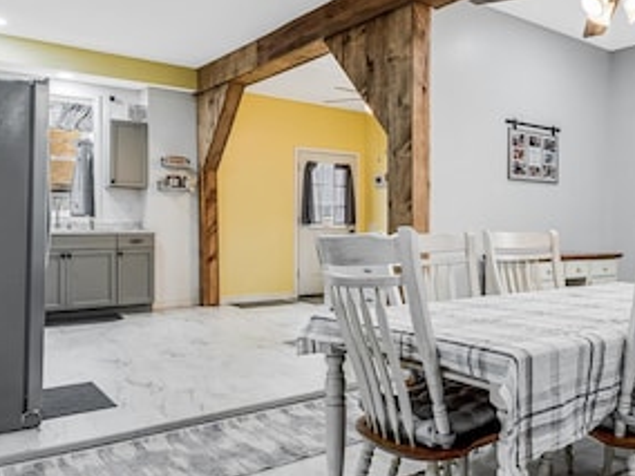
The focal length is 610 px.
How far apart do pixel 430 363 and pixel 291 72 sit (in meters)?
5.41

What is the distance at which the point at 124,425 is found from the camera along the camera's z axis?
11.0ft

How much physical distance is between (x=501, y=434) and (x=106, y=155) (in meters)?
6.56

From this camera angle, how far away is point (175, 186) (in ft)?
24.2

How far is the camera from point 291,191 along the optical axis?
8.11m

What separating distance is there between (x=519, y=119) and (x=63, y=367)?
366 cm

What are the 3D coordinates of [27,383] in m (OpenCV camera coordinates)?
(-1.31, 0.69, 3.40)

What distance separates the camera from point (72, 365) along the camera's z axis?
477 centimetres

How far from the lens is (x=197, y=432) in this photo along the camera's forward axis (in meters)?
3.24

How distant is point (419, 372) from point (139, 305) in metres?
5.40

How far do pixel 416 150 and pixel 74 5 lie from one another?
10.3ft

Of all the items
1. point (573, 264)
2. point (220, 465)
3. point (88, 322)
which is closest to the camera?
point (220, 465)

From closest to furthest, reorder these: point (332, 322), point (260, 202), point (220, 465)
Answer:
point (332, 322) < point (220, 465) < point (260, 202)

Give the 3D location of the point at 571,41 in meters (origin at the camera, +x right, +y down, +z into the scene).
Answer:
(2.16, -1.69, 4.84)

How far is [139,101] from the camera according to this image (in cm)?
737

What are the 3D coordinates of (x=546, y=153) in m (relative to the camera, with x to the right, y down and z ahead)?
(1.87, -0.70, 4.71)

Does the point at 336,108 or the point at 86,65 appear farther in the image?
the point at 336,108

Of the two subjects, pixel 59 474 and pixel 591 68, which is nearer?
pixel 59 474

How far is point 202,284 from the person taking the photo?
24.8ft

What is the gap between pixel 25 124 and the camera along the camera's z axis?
3.37 metres

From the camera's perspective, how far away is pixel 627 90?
4986 mm

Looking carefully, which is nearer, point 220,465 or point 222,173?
point 220,465

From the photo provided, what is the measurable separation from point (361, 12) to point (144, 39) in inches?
107
